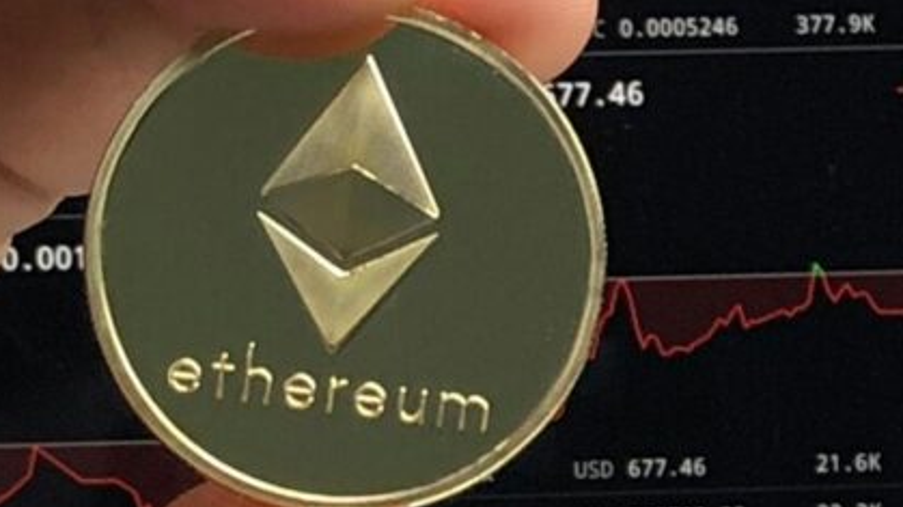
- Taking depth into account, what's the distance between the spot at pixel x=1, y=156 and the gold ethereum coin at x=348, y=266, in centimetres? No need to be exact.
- 4 centimetres
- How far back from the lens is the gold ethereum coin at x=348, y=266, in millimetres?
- 323 millimetres
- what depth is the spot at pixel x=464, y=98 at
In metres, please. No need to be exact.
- 0.32 metres
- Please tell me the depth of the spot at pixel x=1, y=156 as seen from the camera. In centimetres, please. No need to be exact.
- 34 centimetres
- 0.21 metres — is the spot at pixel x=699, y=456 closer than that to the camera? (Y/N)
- N
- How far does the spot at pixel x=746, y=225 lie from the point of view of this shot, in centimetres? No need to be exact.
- 44 centimetres
